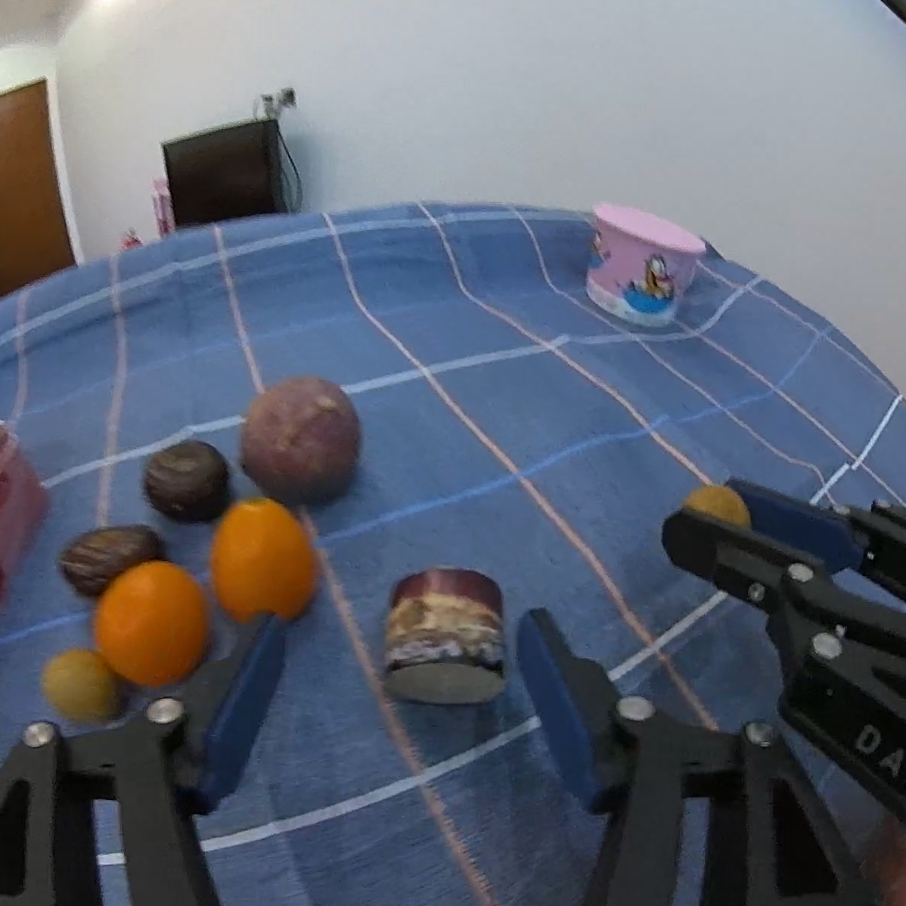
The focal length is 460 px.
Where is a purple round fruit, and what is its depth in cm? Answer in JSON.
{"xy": [302, 429], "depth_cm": 15.4}
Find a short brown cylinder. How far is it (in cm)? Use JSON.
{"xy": [445, 653], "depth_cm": 10.8}
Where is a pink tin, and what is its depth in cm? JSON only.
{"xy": [643, 261], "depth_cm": 29.1}
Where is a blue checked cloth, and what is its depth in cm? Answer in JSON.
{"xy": [534, 435], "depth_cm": 21.4}
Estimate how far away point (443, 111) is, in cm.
90.3
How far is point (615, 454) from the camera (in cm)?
20.5
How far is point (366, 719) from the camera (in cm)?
12.5
